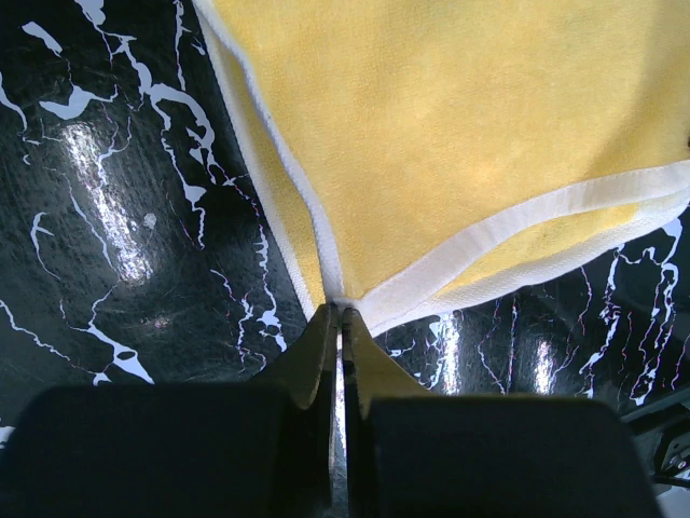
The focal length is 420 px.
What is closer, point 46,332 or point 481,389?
point 46,332

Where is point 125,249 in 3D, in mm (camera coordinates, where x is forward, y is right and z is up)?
(171, -90, 5)

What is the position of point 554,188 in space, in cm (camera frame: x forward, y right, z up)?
(21.6, 10.7, 3.9)

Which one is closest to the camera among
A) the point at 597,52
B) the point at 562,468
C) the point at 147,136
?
the point at 562,468

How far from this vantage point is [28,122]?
0.143 meters

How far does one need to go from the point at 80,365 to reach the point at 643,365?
38.8 cm

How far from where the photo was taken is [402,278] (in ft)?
0.667

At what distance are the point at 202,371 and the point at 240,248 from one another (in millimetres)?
68

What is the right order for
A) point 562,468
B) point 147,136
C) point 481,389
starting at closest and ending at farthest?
point 562,468 < point 147,136 < point 481,389

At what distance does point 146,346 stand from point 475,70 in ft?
0.627

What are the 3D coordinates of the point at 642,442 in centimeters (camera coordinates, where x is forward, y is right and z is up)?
(38.4, 27.3, -16.6)

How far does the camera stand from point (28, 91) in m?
0.139

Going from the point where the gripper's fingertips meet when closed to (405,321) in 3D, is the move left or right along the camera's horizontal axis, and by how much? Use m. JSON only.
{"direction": "right", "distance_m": 0.033}

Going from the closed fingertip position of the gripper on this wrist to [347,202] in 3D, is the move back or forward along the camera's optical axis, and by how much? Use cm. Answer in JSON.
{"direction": "forward", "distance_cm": 3.4}

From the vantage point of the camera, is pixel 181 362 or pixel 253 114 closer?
pixel 253 114

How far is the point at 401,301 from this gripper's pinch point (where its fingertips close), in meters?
0.064

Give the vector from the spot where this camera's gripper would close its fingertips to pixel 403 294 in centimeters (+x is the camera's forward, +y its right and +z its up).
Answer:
(5.6, 3.0, 0.4)

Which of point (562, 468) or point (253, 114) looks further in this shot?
point (253, 114)

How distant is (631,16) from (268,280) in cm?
20.7

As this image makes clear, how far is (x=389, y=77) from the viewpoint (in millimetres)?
168

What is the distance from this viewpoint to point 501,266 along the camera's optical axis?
0.748ft

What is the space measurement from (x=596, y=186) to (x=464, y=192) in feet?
0.259

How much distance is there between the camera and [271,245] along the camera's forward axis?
0.190m

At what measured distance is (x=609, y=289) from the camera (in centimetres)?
28.1

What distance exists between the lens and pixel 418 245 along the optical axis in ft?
0.661

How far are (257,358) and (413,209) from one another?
0.107m

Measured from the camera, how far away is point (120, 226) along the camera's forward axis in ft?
0.545
